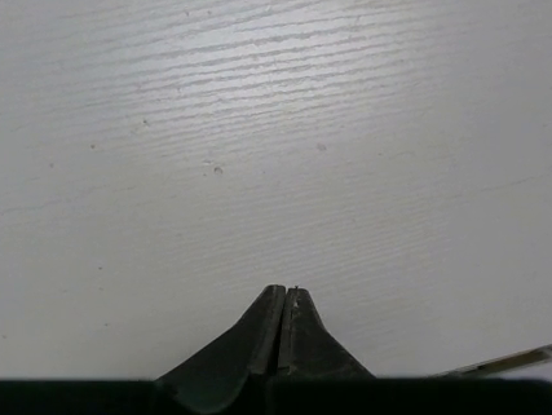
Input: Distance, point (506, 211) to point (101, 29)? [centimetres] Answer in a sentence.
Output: Point (101, 29) lies at a distance from point (506, 211) of about 22.8 centimetres.
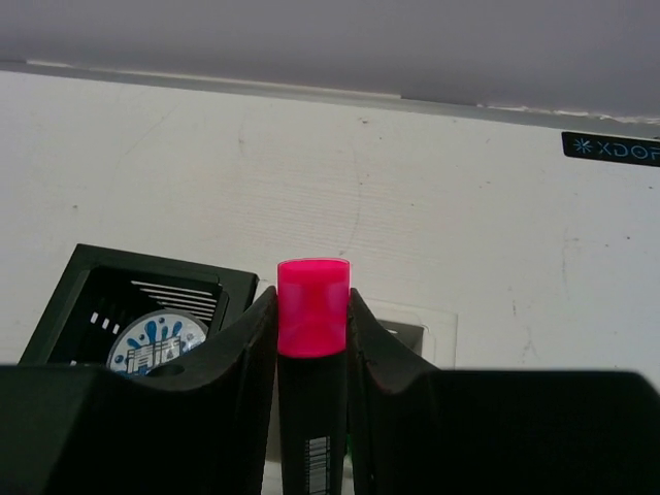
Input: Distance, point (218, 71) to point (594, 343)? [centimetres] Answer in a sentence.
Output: Point (594, 343) lies at a distance from point (218, 71) of about 48.0 centimetres.
